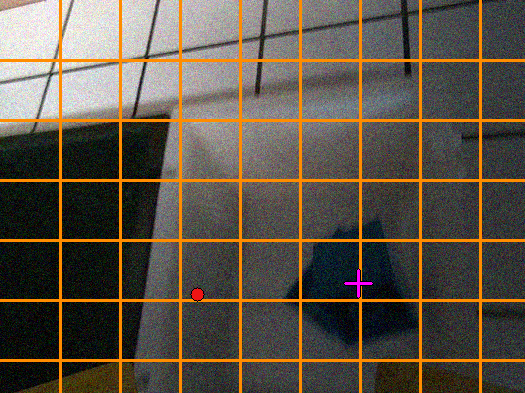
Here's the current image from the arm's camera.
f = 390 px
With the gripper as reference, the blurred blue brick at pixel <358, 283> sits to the right.
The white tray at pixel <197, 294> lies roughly 9.4 cm from the fingertips.
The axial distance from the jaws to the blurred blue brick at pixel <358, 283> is 6.3 cm.
